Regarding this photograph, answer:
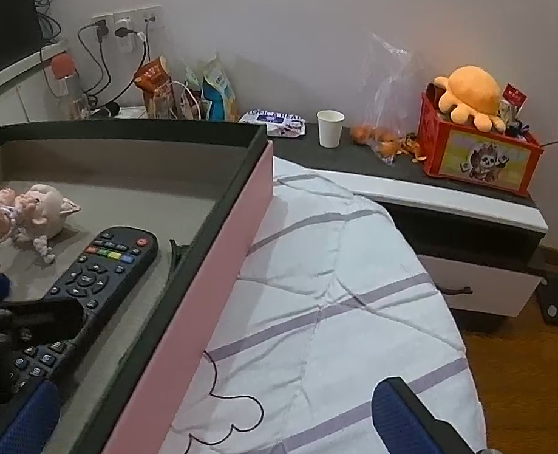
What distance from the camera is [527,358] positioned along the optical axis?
95.4cm

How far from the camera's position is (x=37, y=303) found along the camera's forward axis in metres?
0.114

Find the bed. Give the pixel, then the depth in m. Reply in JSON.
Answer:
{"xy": [342, 320], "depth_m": 0.196}

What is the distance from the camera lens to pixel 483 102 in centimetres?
80.2

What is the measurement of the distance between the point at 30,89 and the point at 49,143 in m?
0.882

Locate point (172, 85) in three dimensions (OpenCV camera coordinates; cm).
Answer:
(-32.0, -45.8, 109.7)

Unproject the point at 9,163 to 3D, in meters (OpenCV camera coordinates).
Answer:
(-0.270, -0.075, 0.308)

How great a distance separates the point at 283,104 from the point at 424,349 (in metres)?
1.025

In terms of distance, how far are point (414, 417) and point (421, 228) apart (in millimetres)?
856

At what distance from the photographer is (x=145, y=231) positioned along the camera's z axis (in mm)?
232

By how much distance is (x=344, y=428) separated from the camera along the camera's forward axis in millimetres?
149

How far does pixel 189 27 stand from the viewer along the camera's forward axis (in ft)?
3.239

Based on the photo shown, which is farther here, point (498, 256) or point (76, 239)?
point (498, 256)

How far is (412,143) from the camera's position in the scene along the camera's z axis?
3.374ft

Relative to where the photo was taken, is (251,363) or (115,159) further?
(115,159)

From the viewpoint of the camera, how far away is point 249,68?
3.444 feet

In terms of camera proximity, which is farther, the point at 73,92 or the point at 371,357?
the point at 73,92

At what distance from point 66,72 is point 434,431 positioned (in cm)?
119.8
